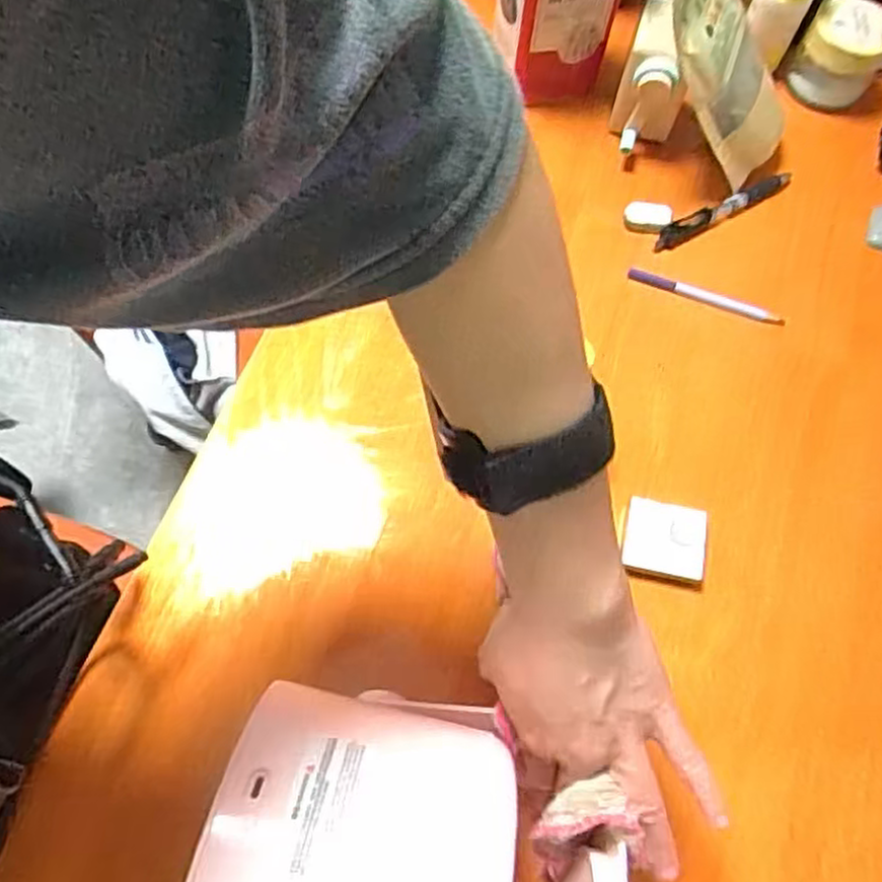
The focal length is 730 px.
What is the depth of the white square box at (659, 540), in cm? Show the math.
Edges: (623, 530), (706, 548)
Physical size parallel to the image plane ≈ 5.6 cm
Size in the image = sqrt((706 - 623)^2 + (548 - 530)^2) = 85 px
Distance = focal length * physical size / size in the image = 730 * 5.6 / 85 = 48.1 cm
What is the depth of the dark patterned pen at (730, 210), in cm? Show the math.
Edges: (654, 245), (791, 176)
Physical size parallel to the image plane ≈ 12.5 cm
Size in the image = sqrt((791 - 654)^2 + (245 - 176)^2) = 153 px
Distance = focal length * physical size / size in the image = 730 * 12.5 / 153 = 59.6 cm
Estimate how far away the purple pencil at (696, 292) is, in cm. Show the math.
Edges: (627, 271), (784, 323)
Physical size parallel to the image plane ≈ 12.8 cm
Size in the image = sqrt((784 - 627)^2 + (323 - 271)^2) = 165 px
Distance = focal length * physical size / size in the image = 730 * 12.8 / 165 = 56.6 cm
